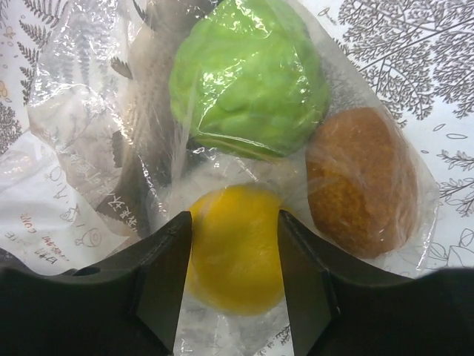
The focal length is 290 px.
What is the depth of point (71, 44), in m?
0.23
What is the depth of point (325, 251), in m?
0.09
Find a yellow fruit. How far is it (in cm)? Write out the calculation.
Location: (234, 271)
Opposite edges: (235, 185), (235, 314)
Size in pixels = 314 - 185 = 129 px
Actual size: about 6.5 cm
Distance from the camera = focal length * actual size / size in pixels = 290 * 6.5 / 129 = 14.6 cm
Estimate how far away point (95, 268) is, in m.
0.08
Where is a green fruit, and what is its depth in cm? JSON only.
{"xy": [249, 88], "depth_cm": 13.6}
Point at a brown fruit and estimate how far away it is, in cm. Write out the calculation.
Location: (363, 189)
Opposite edges: (357, 108), (366, 257)
Size in pixels = sqrt((366 - 357)^2 + (257 - 108)^2) = 149 px
Actual size: about 7.2 cm
Distance from the camera = focal length * actual size / size in pixels = 290 * 7.2 / 149 = 14.0 cm
